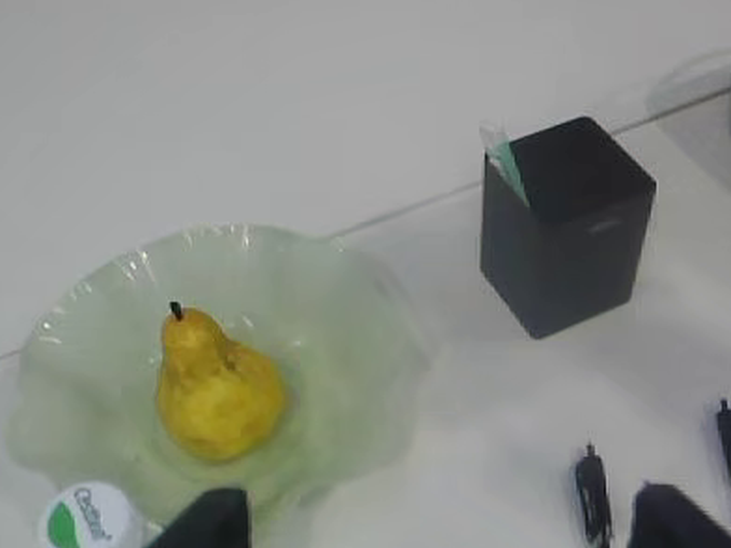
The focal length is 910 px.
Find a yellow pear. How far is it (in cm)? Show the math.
Location: (222, 396)
Edge pixels: (162, 356), (269, 434)
Span in pixels = sqrt((269 - 162)^2 + (434 - 356)^2) = 132 px
Real span ≈ 7.1 cm
Depth = focal length * real span / span in pixels = 910 * 7.1 / 132 = 48.9 cm
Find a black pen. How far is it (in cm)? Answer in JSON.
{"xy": [592, 476], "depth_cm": 50.6}
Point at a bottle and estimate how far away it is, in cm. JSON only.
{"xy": [90, 528], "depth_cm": 31.1}
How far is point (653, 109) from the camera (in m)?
0.72
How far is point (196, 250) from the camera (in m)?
0.57
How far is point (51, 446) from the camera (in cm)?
48.4
